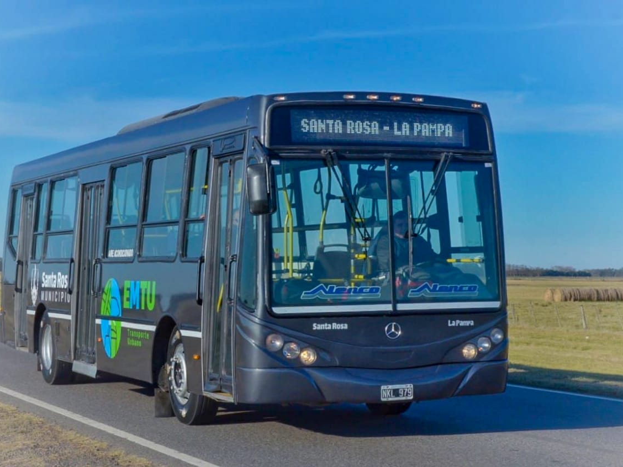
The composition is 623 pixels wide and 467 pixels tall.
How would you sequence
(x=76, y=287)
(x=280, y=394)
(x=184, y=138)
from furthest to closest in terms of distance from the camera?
(x=76, y=287), (x=184, y=138), (x=280, y=394)

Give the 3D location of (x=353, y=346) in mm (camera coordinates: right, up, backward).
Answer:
(374, -999, -9017)

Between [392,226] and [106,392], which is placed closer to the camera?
[392,226]

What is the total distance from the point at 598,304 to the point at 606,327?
29.9 metres

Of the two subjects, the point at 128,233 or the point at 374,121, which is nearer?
the point at 374,121

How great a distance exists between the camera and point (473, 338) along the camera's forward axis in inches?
372

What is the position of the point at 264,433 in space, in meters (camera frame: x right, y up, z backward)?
(-0.47, -1.97, -10.08)

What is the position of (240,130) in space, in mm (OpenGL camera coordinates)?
(-668, 969, -9583)

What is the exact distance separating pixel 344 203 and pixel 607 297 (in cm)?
7102

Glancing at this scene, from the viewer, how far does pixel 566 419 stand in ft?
35.9

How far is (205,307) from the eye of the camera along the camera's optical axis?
989 cm

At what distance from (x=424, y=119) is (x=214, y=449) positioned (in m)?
3.65

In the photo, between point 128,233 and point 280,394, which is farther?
point 128,233

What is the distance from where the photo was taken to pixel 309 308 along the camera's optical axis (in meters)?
8.98

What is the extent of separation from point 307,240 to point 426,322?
1.34 m

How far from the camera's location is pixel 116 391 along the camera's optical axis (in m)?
13.8

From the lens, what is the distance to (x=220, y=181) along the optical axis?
1005 cm

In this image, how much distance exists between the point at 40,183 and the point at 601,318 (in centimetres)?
3991

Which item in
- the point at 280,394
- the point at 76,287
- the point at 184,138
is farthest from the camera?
the point at 76,287

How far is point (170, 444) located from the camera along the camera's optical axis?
943 cm

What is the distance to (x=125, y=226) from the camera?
40.0ft

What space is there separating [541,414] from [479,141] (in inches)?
136

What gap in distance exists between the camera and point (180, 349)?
10611 mm
